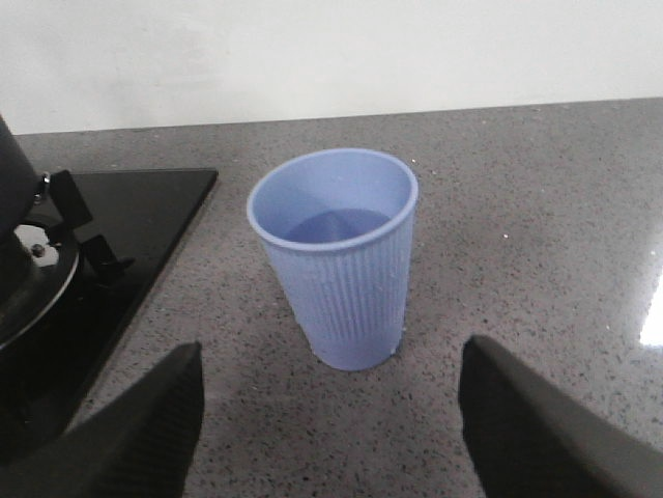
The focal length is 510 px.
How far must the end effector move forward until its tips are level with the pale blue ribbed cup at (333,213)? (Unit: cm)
17.9 cm.
